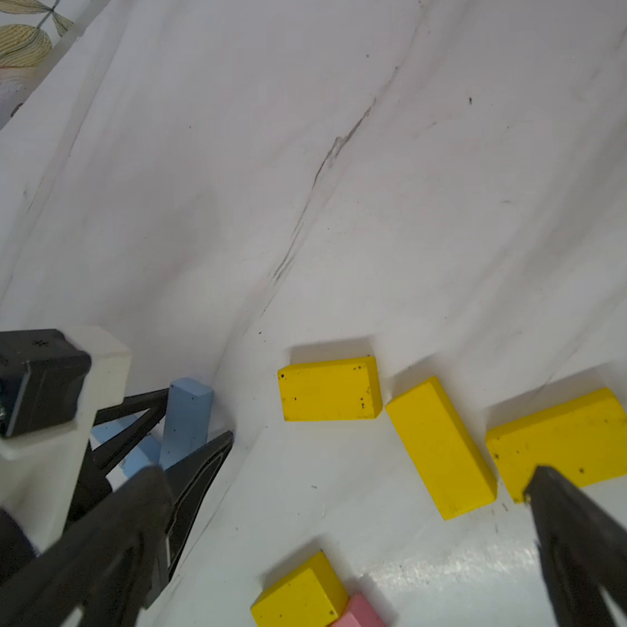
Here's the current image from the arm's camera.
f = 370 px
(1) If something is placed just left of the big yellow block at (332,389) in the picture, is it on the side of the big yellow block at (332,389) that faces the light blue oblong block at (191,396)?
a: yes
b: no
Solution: a: yes
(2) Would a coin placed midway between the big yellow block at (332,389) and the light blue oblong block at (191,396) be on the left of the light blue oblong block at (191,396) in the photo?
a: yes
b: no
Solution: b: no
